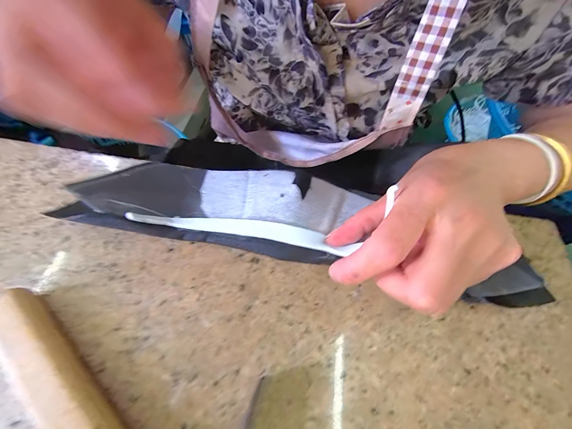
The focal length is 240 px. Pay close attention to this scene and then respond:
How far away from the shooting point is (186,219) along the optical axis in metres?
0.180

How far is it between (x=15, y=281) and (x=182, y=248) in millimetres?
114

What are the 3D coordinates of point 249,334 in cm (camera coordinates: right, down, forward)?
(-2.3, 7.6, 15.3)

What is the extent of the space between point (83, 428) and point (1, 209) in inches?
7.56

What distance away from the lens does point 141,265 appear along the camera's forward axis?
0.175m

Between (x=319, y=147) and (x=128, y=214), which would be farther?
(x=319, y=147)

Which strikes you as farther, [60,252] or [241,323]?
[60,252]

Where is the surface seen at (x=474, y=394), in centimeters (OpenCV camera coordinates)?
(10.7, 10.3, 13.7)

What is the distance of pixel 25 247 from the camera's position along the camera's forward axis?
181mm

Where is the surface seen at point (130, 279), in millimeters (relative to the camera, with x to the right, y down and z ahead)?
(-110, 46, 170)

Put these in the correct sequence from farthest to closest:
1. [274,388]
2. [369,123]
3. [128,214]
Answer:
[369,123] > [128,214] > [274,388]

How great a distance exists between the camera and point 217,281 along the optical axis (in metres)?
0.170

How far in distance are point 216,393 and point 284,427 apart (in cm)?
4.2

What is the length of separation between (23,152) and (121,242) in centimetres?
15.4

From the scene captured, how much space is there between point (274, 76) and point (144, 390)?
0.242m

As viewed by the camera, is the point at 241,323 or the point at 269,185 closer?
the point at 241,323

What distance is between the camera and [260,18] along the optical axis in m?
0.185

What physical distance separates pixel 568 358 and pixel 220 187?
0.256 meters

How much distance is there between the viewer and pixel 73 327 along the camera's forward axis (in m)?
0.154

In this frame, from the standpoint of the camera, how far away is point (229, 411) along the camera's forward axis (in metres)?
0.134

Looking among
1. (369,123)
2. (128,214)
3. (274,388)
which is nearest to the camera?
(274,388)

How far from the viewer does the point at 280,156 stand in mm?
272

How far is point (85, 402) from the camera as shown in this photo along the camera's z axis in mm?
121
